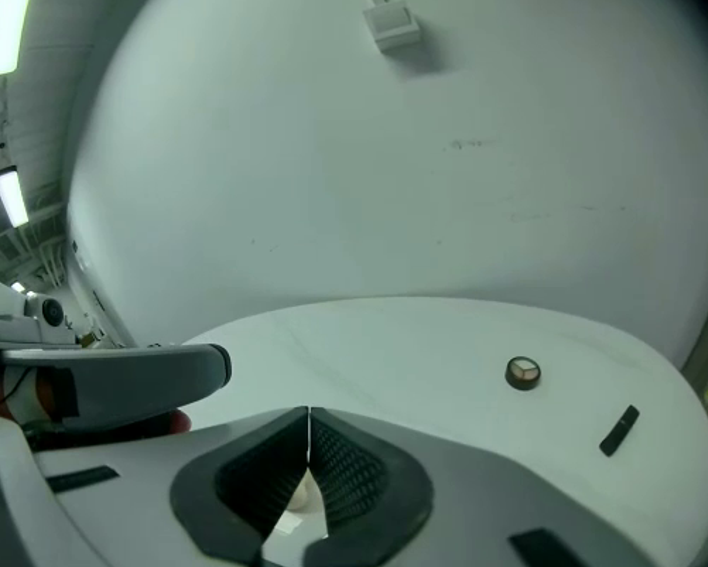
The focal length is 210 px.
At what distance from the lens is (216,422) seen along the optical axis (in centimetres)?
27.0

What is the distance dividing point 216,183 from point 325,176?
1.212 ft

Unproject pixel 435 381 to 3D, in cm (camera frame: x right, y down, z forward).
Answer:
(12.7, 14.2, 29.8)

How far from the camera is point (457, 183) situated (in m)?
0.421

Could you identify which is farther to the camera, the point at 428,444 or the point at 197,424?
the point at 197,424

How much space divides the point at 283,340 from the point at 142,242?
42.66 inches

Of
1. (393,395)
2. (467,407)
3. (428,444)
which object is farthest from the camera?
(393,395)

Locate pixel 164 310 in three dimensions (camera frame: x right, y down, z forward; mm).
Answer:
(-1170, 146, 1008)

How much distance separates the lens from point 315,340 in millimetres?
451

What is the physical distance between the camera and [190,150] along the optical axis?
52.7 centimetres

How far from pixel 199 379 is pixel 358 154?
0.504 meters

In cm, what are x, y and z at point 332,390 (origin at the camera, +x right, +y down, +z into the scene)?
(-3.0, 17.1, 31.4)

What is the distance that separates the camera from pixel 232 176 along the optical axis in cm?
53.7

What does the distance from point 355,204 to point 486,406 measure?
1.509 ft

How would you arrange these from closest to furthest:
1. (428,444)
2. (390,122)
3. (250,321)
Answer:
(428,444) → (390,122) → (250,321)

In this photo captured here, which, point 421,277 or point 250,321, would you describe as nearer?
point 421,277

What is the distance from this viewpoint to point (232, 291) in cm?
73.6

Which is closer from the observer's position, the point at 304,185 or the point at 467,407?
the point at 467,407

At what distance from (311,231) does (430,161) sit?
1.059 ft

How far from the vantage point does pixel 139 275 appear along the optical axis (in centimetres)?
95.7

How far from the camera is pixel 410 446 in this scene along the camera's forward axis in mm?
66

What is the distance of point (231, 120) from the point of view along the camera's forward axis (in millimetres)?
463

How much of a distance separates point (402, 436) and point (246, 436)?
6.2cm
